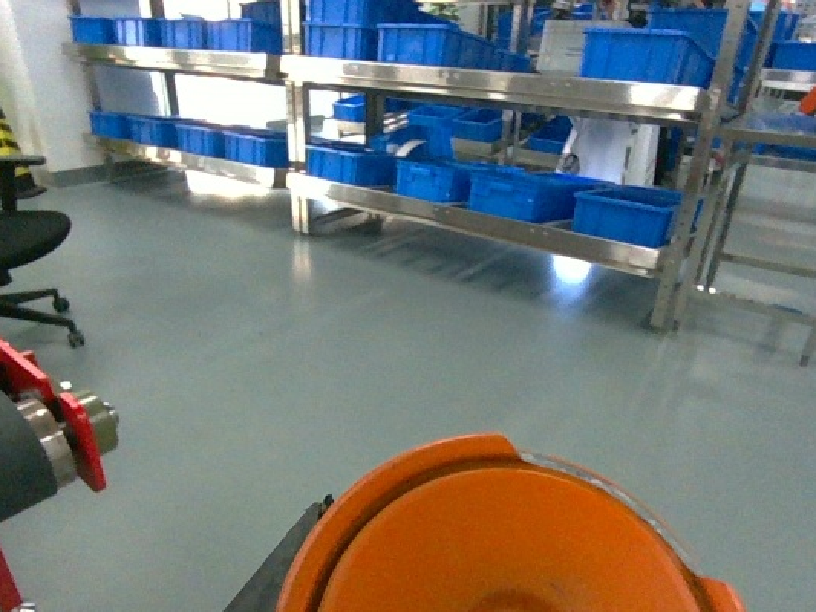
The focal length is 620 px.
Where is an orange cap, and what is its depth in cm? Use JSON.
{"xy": [515, 605], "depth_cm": 6.7}
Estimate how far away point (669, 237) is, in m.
2.382
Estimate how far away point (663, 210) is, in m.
2.237
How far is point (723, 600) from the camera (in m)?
0.073
